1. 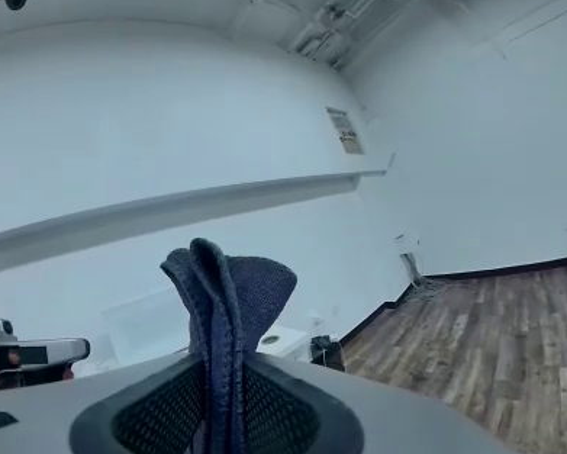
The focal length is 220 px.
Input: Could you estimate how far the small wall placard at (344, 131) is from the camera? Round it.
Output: 2.4 meters
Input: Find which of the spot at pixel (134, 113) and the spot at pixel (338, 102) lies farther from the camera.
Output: The spot at pixel (338, 102)
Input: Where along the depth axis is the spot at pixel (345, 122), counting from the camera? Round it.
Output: 2.4 meters
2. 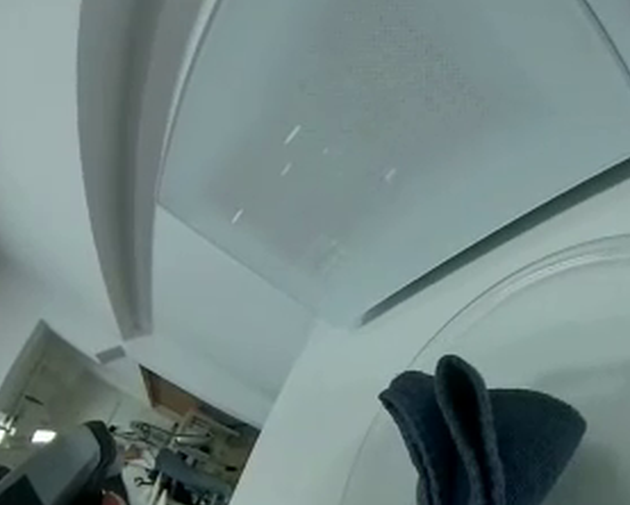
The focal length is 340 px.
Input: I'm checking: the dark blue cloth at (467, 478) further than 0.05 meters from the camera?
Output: Yes
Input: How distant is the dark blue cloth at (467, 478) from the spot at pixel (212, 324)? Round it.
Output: 2.0 meters
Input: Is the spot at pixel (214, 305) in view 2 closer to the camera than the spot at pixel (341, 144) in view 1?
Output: Yes
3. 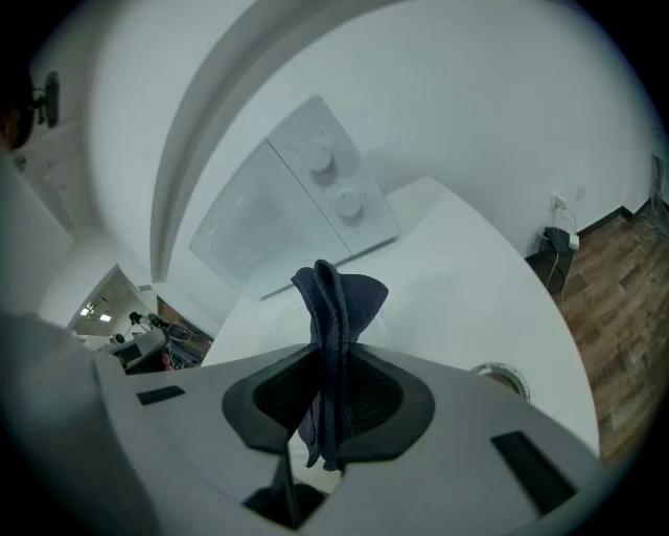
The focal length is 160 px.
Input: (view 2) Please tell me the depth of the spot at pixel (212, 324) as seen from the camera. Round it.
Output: 1.9 meters
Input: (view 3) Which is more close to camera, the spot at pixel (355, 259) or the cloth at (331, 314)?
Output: The cloth at (331, 314)
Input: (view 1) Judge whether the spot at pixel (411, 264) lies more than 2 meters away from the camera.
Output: Yes
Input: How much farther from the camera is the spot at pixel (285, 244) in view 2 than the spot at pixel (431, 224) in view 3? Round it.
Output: 0.1 meters
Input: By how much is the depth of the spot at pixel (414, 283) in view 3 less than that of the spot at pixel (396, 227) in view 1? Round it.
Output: 2.5 meters
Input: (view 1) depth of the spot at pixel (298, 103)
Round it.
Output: 2.0 meters
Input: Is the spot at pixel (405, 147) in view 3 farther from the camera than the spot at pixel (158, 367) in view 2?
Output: No
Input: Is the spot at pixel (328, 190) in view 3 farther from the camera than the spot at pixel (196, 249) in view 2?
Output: No
